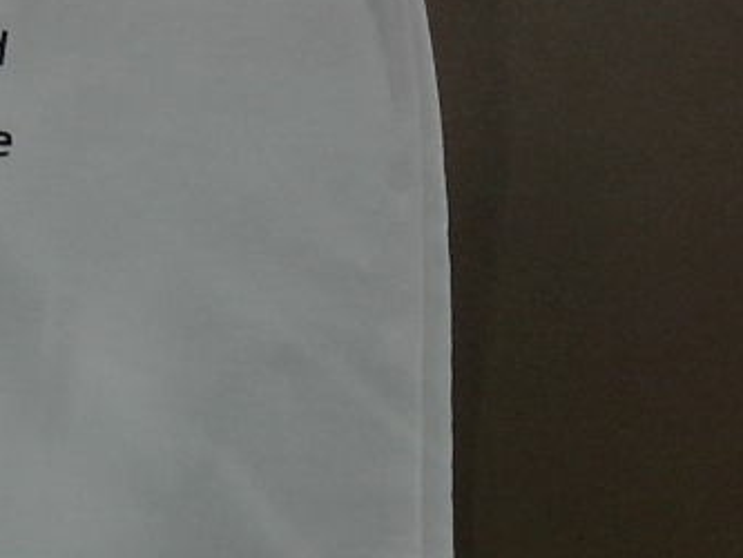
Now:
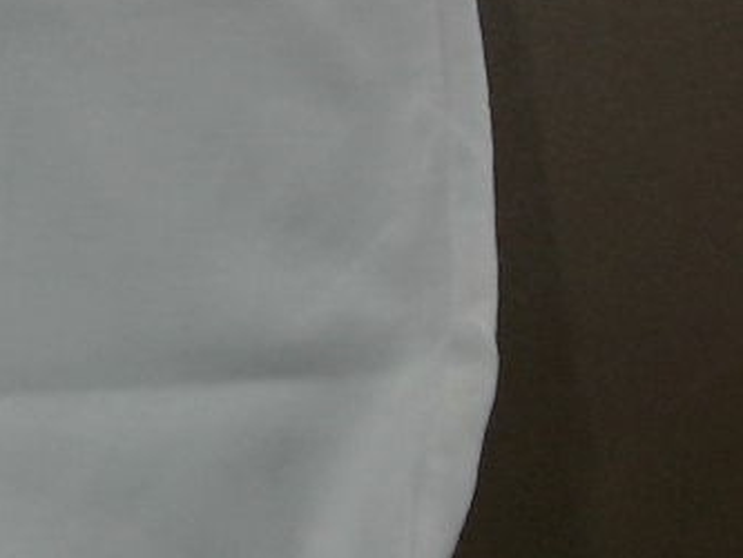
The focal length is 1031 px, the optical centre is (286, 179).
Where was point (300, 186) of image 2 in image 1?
out of view
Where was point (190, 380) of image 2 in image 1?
out of view
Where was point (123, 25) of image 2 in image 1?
out of view
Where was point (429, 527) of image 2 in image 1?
out of view
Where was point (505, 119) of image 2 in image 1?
out of view
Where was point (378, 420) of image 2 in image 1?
out of view
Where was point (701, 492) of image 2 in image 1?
out of view
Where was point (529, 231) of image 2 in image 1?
out of view
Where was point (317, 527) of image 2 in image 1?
out of view
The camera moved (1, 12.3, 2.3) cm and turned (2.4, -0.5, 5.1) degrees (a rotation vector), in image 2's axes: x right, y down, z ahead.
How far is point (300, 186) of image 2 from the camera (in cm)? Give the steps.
Same point in image 1: out of view, so can't triangulate
Depth by eye ≈ 18.0 cm
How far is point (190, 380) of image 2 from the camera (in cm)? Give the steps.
Same point in image 1: out of view, so can't triangulate
Depth by eye ≈ 17.3 cm
